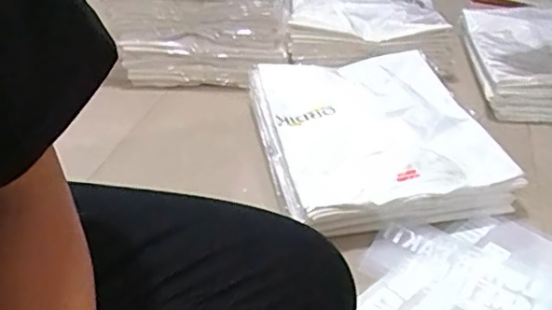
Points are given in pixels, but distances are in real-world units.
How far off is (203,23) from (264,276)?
2.003 feet

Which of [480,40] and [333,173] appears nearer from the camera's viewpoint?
[333,173]

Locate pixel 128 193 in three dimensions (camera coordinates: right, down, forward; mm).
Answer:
(-121, 32, 478)

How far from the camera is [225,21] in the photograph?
95.6 cm

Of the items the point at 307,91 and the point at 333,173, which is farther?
the point at 307,91

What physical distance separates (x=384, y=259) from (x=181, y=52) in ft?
1.739

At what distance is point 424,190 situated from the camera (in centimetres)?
69.1

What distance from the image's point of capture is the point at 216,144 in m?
1.021

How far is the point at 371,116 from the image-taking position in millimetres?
800

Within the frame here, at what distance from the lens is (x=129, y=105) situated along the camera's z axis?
1058 millimetres

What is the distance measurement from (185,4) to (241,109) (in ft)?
0.643

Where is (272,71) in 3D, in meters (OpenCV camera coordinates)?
(-0.005, -0.128, 0.899)

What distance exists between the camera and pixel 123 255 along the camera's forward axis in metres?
0.455

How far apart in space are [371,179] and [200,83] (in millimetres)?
430

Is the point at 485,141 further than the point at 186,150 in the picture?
No

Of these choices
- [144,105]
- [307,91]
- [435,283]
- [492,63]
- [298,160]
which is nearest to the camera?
[435,283]

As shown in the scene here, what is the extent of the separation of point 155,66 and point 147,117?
0.304ft

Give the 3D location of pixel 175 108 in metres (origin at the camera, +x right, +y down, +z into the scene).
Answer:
(-0.179, -0.082, 1.043)

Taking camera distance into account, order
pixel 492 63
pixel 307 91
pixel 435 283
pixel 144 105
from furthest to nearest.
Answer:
pixel 144 105
pixel 492 63
pixel 307 91
pixel 435 283

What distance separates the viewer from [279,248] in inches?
19.12

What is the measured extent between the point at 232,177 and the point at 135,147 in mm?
195

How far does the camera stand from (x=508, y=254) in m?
0.667

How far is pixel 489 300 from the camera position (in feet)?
2.031
